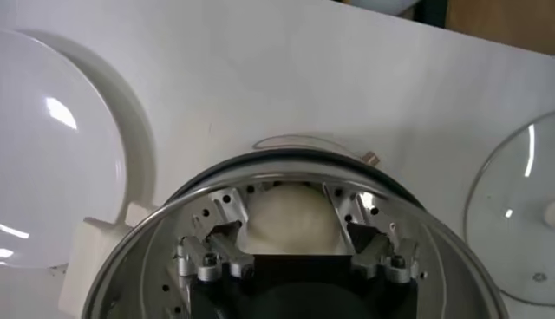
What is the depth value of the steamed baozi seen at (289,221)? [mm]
228
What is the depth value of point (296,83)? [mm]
364
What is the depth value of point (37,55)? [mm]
353
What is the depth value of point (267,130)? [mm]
377
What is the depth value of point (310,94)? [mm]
366
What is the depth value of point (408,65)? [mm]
356
